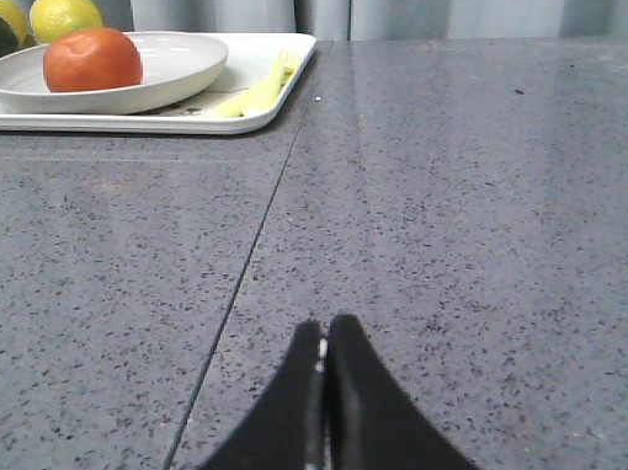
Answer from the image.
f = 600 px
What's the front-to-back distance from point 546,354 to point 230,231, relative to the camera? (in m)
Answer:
0.087 meters
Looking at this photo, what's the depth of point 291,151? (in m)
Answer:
0.399 meters
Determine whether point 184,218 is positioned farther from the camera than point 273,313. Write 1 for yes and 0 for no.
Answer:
1
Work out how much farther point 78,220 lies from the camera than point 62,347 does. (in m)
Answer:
0.088 meters
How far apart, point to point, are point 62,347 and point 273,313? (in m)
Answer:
0.082 meters
